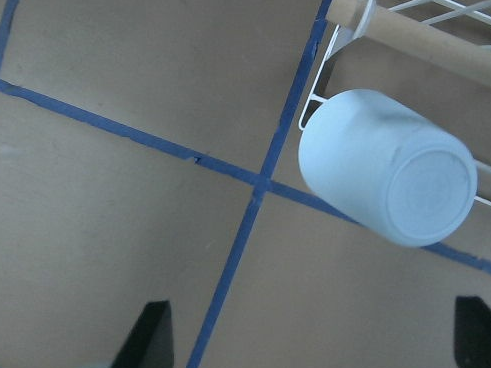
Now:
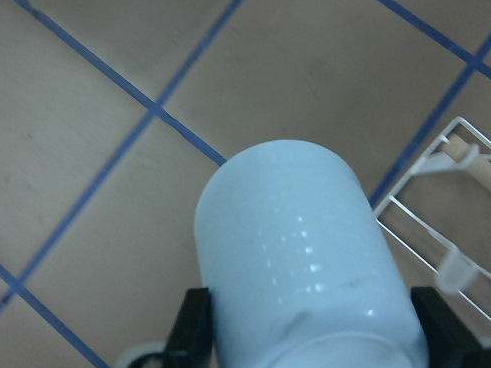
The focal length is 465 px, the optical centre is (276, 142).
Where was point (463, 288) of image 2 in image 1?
hidden
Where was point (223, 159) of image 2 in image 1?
[96, 116]
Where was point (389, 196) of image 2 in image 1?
[310, 95]
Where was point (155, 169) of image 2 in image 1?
[19, 156]
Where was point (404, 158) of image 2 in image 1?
[314, 43]
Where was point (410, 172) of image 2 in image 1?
[325, 58]
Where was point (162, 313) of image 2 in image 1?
[93, 317]
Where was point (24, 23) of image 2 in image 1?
out of view
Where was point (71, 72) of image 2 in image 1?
out of view
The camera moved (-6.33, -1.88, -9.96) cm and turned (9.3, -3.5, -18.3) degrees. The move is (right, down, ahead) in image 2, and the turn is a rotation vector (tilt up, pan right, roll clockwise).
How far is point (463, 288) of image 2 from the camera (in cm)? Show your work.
Match in image 1: hidden, so can't triangulate
Depth by eye ≈ 44.7 cm
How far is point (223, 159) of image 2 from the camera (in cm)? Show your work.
Match in image 1: (96, 116)
Lens distortion: small
Without the rotation = (96, 116) rotated by (-9.3, 3.5, 18.3) degrees = (133, 141)
Parallax in x = 133 − 223 = -90 px
Pixels from centre = 133 − 276 = -143 px
Depth = (focal length × move right − pixels from centre × move ahead) / parallax = (465 × (-6.33) − (-143) × (-9.96)) / (-90) = (-2943.45 − 1424.28) / (-90) = -4367.73 / (-90) = 48.5 cm
